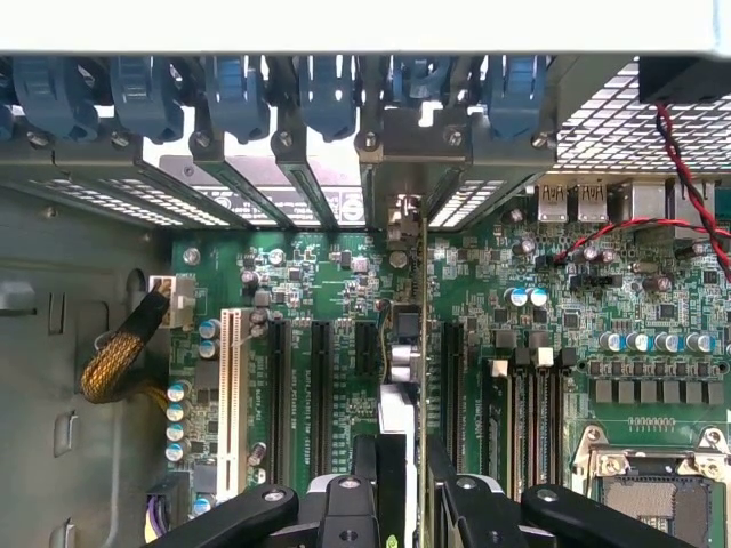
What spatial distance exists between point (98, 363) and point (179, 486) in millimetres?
89

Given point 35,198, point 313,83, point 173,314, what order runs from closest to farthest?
1. point 313,83
2. point 35,198
3. point 173,314

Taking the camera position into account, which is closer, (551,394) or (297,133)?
(297,133)

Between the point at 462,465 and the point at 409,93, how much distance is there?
0.172 m

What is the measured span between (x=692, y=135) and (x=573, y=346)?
0.348 ft

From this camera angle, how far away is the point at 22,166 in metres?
0.112

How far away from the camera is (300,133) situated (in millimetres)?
108

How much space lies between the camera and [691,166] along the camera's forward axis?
17.3 cm

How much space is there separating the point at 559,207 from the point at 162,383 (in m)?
0.202

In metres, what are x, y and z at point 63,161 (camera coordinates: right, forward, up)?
(-0.074, 0.110, 0.029)

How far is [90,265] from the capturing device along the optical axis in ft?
0.557

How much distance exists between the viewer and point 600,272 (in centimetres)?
21.4

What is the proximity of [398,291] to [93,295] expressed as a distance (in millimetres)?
129

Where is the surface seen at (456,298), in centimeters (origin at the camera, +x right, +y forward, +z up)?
(4.4, 21.6, -0.9)

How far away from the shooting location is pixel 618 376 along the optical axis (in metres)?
0.212

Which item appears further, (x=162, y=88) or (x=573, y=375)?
(x=573, y=375)

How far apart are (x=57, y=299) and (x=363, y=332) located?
0.122 m

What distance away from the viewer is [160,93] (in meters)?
0.097

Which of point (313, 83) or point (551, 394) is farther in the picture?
point (551, 394)

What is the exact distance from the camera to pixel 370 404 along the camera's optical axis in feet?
0.705

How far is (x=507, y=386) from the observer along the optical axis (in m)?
0.210

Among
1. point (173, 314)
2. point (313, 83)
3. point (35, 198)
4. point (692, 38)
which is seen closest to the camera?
point (692, 38)

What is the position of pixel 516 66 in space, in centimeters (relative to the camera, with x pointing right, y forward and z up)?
(3.1, 9.2, 4.4)
